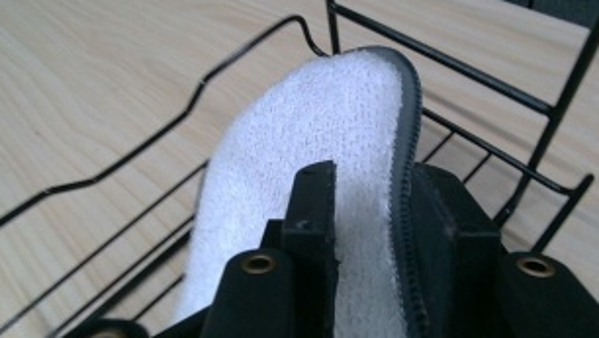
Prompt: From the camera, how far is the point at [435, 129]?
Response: Depth: 0.214 m.

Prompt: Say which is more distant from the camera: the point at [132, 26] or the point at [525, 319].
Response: The point at [132, 26] is more distant.

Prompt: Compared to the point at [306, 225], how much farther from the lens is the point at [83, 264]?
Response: About 0.135 m.

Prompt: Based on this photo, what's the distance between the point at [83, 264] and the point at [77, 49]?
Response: approx 0.178 m

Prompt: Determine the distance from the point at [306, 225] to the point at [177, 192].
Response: The distance is about 0.162 m.

